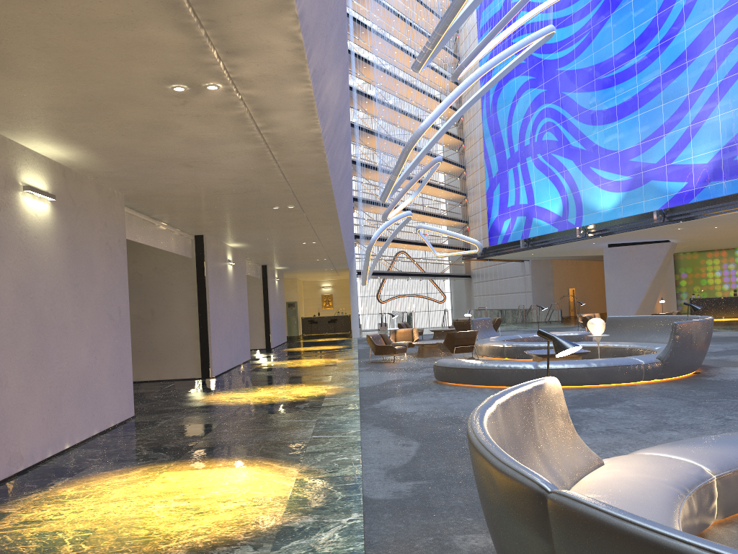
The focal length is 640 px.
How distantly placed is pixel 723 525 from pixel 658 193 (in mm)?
26105

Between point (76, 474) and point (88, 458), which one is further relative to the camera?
point (88, 458)

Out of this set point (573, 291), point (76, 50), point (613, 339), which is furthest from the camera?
point (573, 291)

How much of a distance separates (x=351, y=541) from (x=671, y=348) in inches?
326

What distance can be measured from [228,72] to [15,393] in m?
3.94

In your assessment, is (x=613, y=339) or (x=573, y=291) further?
(x=573, y=291)

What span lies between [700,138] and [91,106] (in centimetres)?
2524

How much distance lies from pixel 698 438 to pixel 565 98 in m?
31.6

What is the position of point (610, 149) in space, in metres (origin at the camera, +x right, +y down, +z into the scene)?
(11.36, -7.02, 30.11)

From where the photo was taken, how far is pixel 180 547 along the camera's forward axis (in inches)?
165

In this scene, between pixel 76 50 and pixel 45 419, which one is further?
pixel 45 419

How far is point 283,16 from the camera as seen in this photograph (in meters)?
4.24

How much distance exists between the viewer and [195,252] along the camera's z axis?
15.3m

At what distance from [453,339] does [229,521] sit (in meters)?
11.9

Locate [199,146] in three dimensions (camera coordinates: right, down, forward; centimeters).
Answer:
(-195, -175, 738)

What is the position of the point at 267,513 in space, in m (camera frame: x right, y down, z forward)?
(-0.76, 1.61, 4.79)

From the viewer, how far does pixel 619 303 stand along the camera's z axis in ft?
108

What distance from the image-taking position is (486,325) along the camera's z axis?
19.2m

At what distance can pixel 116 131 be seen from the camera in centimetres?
661

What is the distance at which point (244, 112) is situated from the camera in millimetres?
6199

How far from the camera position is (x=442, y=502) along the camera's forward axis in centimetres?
482

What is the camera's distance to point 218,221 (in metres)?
13.4

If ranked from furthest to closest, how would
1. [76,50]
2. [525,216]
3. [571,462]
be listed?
[525,216]
[76,50]
[571,462]
